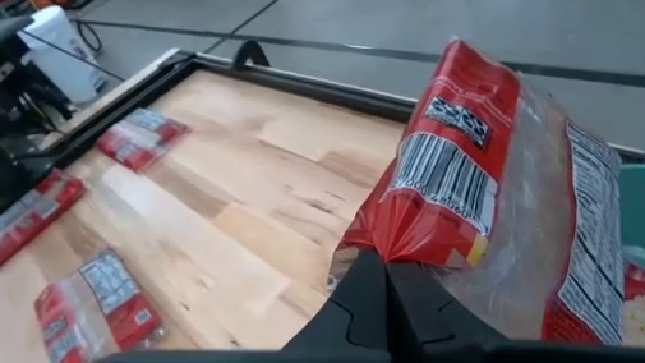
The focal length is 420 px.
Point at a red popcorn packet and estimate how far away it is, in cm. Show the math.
Position in the image: (96, 315)
Edge pixels: (47, 348), (139, 290)
Apparent span = √((139 − 47)² + (348 − 290)²) = 109 px
True span ≈ 10.1 cm
Depth = focal length × true span / apparent span = 420 × 10.1 / 109 = 38.9 cm
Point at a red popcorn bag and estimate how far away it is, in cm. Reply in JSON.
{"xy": [51, 198], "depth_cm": 61.1}
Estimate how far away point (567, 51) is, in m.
1.90
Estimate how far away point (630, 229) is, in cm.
28.5
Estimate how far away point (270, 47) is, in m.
2.88
